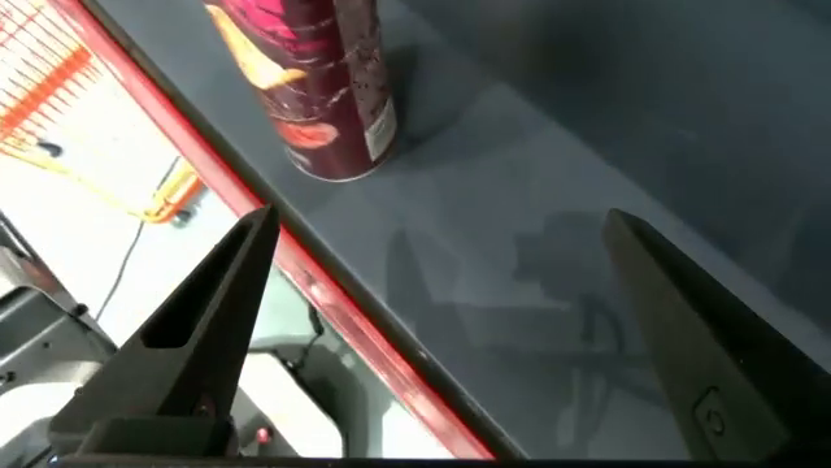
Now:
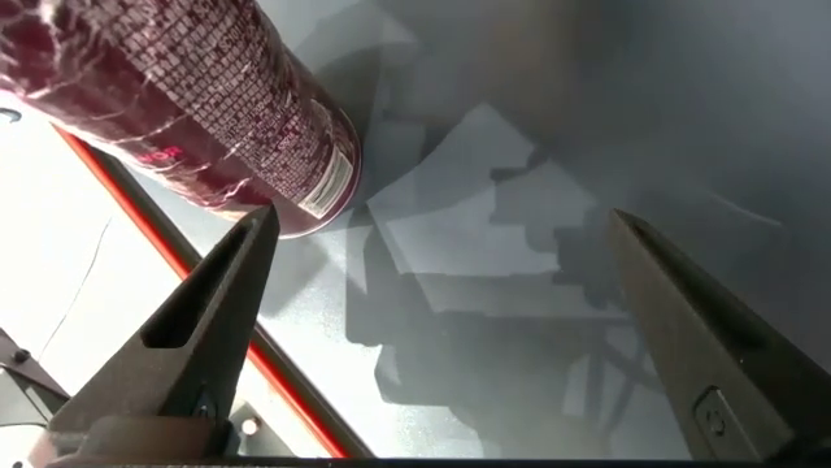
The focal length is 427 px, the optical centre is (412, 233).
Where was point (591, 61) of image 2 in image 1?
[583, 49]
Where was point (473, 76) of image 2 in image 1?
[490, 62]
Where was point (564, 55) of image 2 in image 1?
[561, 45]
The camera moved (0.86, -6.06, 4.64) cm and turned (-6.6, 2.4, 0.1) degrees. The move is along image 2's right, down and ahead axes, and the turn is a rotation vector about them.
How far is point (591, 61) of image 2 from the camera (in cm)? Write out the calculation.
In image 1: (583, 49)
Lens distortion: small
With the camera's turn undone = (583, 49) rotated by (6.6, -2.4, -0.1) degrees = (572, -9)
Parallax in y = -9 − 61 = -70 px
Pixels from centre = -9 − 233 = -242 px
Depth = (focal length × move down − pixels from centre × move ahead) ÷ parallax = (427 × (-6.06) − (-242) × 4.64) ÷ (-70) = (-2587.62 − (-1122.88)) ÷ (-70) = -1464.74 ÷ (-70) = 20.9 cm
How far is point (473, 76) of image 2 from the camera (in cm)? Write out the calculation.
In image 1: (490, 62)
Lens distortion: small
With the camera's turn undone = (490, 62) rotated by (6.6, -2.4, -0.1) degrees = (475, 3)
Parallax in y = 3 − 76 = -73 px
Pixels from centre = 3 − 233 = -230 px
Depth = (focal length × move down − pixels from centre × move ahead) ÷ parallax = (427 × (-6.06) − (-230) × 4.64) ÷ (-73) = (-2587.62 − (-1067.2)) ÷ (-73) = -1520.42 ÷ (-73) = 20.8 cm
